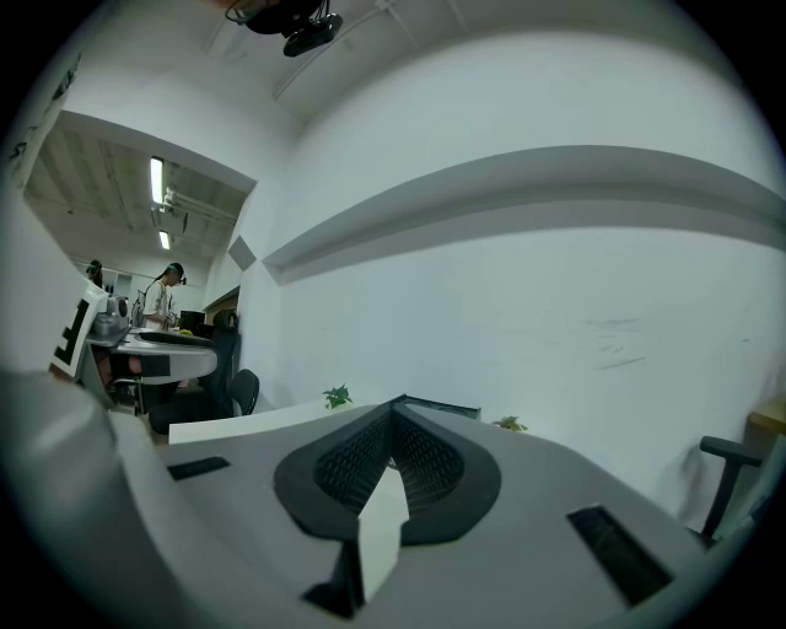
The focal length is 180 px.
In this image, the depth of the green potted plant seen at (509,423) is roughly 13.5 inches.
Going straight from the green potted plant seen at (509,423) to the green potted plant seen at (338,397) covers 19.0 inches.
